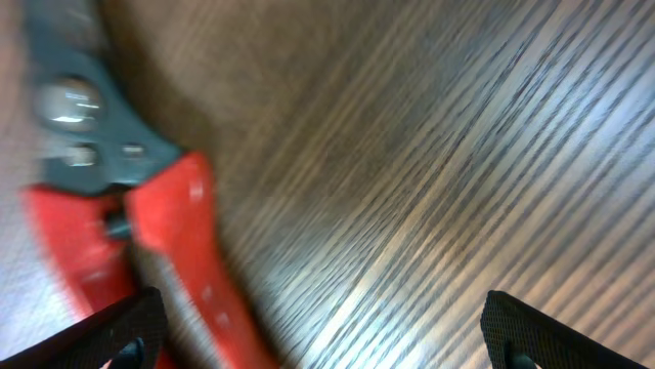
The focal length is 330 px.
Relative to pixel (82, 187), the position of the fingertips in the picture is lower.
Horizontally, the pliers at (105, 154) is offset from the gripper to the left.
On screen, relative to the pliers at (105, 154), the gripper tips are lower.
